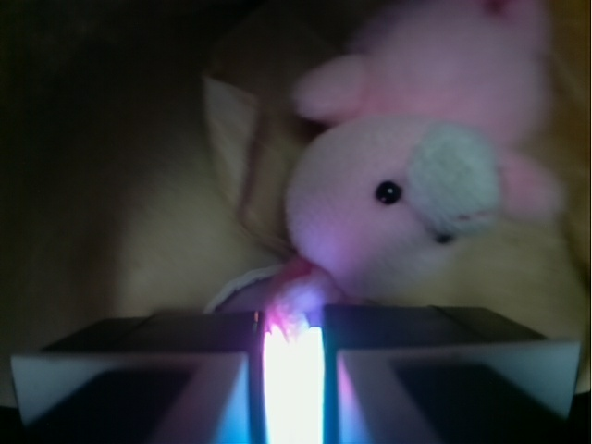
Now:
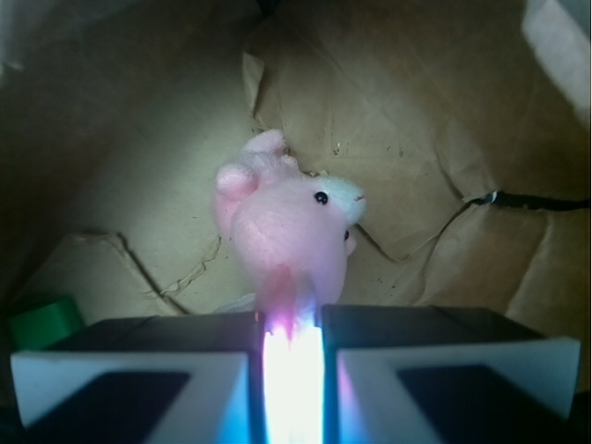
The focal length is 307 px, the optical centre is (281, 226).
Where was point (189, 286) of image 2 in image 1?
out of view
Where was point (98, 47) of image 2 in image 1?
out of view
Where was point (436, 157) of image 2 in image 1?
[557, 234]
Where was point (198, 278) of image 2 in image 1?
out of view
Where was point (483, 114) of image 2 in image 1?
out of view
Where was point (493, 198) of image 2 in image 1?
out of view
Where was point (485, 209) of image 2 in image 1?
out of view
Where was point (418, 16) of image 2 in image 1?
out of view
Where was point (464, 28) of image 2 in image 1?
out of view
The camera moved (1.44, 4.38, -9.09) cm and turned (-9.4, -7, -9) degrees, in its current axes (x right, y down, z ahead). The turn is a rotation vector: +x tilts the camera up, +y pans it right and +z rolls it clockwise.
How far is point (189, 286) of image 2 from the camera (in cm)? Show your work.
Match in image 1: out of view, so can't triangulate
Estimated depth ≈ 16.7 cm
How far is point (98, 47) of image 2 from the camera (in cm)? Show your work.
Match in image 1: out of view, so can't triangulate
Estimated depth ≈ 11.9 cm
